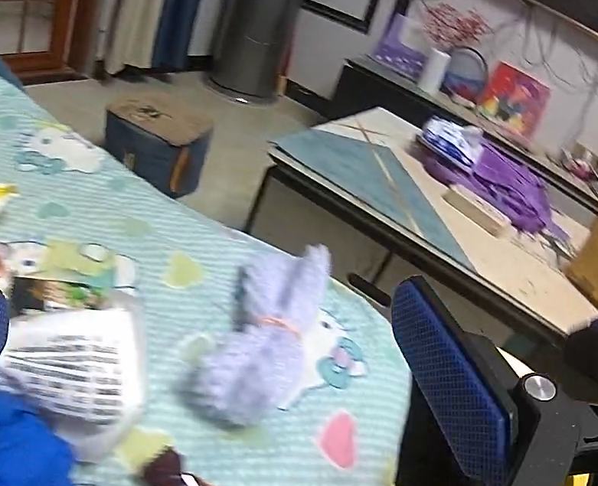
In this image, which is closer: the spot at column 272, row 403 or the spot at column 187, row 159?
the spot at column 272, row 403
camera to the spot at column 268, row 92 distance pls
(Unit: m)
2.48 metres
From this vantage point, how far off is the spot at column 197, row 200 (m)?
1.49 metres
